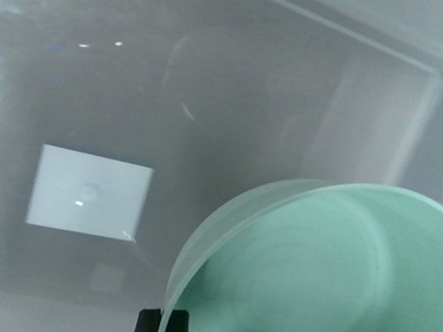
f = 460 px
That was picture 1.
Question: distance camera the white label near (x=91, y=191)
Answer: In camera coordinates, the white label near (x=91, y=191) has a depth of 19 cm.

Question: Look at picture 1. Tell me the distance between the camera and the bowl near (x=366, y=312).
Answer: The distance from the camera to the bowl near (x=366, y=312) is 20 cm.

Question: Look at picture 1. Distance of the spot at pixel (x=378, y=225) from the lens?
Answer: The spot at pixel (x=378, y=225) lies at roughly 19 cm from the camera.

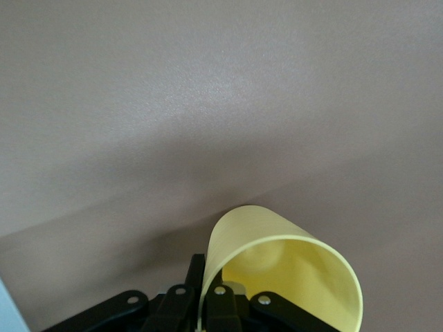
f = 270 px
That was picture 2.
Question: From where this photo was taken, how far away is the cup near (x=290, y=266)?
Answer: The cup near (x=290, y=266) sits 19 cm from the camera.

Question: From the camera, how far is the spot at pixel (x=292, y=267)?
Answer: The distance from the camera to the spot at pixel (x=292, y=267) is 19 cm.

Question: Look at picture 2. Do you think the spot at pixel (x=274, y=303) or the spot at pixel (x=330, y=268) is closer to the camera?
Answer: In the depth comparison of the spot at pixel (x=274, y=303) and the spot at pixel (x=330, y=268), the closer one is the spot at pixel (x=274, y=303).

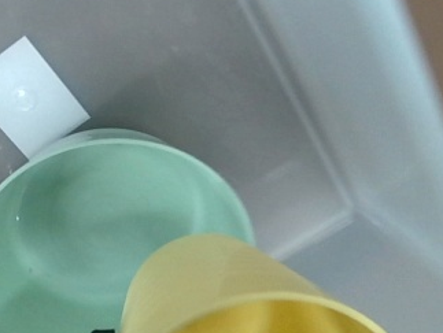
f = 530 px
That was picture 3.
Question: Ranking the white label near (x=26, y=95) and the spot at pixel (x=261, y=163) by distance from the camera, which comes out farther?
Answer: Depth comparison of the white label near (x=26, y=95) and the spot at pixel (x=261, y=163): the farther is the spot at pixel (x=261, y=163).

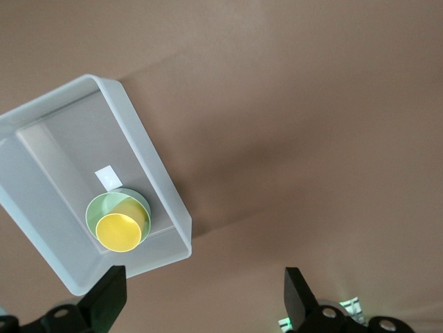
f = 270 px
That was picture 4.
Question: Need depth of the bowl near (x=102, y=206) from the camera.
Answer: The camera is separated from the bowl near (x=102, y=206) by 51 cm.

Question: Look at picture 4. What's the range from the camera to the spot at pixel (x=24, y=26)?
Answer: From where the picture was taken, the spot at pixel (x=24, y=26) is about 43 cm away.

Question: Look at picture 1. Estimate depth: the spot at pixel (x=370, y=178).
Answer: The scene depth at the spot at pixel (x=370, y=178) is 23 cm.

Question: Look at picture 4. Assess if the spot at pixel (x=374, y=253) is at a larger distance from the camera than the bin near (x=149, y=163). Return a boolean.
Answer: true

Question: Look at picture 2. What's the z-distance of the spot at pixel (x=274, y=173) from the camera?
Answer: The spot at pixel (x=274, y=173) is at a depth of 20 cm.

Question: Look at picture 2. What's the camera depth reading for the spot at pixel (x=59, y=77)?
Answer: The z-distance from the camera to the spot at pixel (x=59, y=77) is 17 cm.

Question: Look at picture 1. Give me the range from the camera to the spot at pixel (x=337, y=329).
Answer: From where the picture was taken, the spot at pixel (x=337, y=329) is about 20 cm away.

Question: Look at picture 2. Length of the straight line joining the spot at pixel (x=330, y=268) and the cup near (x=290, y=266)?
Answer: The estimated distance from the cup near (x=290, y=266) to the spot at pixel (x=330, y=268) is 4 cm.

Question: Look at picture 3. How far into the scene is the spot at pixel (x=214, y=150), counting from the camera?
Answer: Seen from the camera, the spot at pixel (x=214, y=150) lies at a depth of 26 cm.

